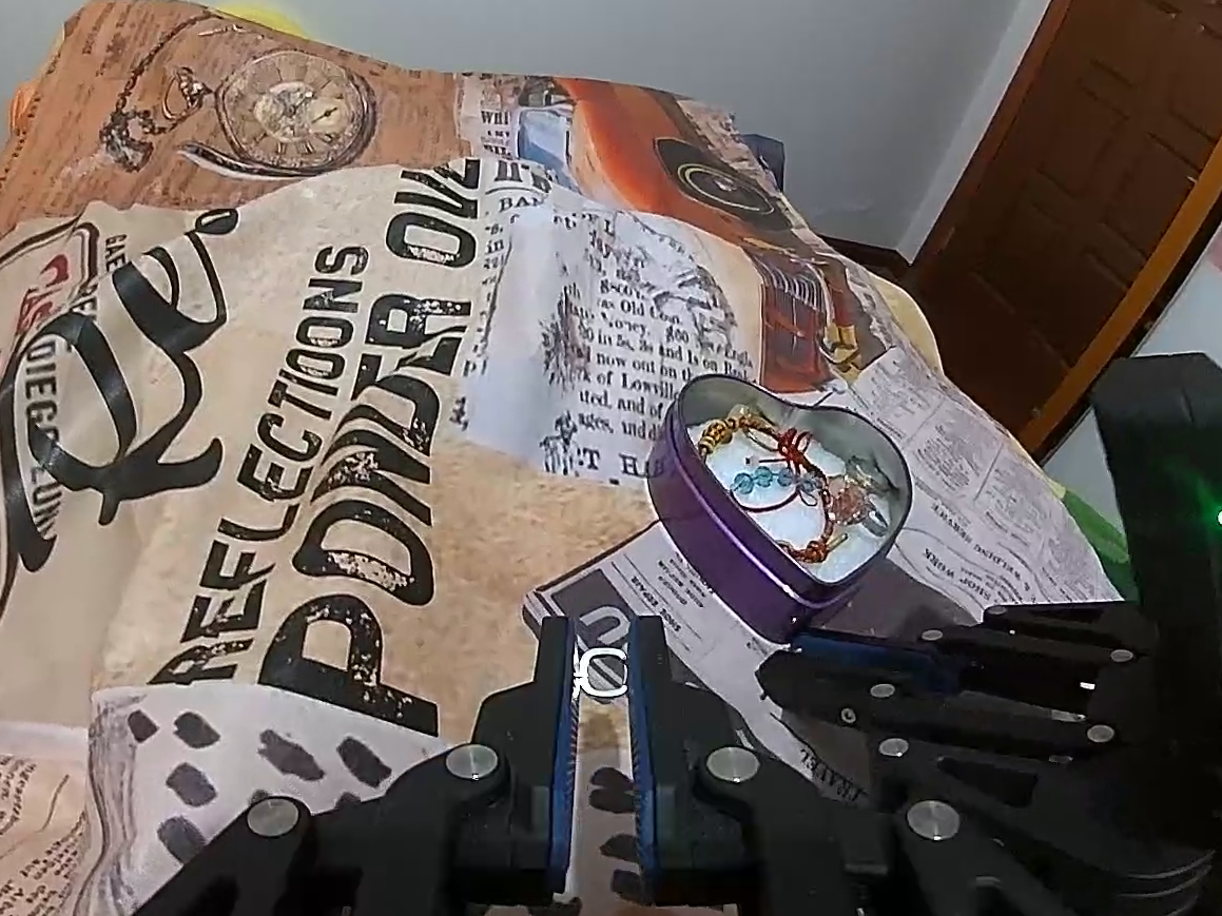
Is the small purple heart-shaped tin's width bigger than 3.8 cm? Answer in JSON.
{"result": true}
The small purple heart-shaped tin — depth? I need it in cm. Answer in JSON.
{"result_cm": 20.7}
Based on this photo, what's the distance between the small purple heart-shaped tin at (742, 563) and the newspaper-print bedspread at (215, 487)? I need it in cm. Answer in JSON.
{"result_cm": 16.3}
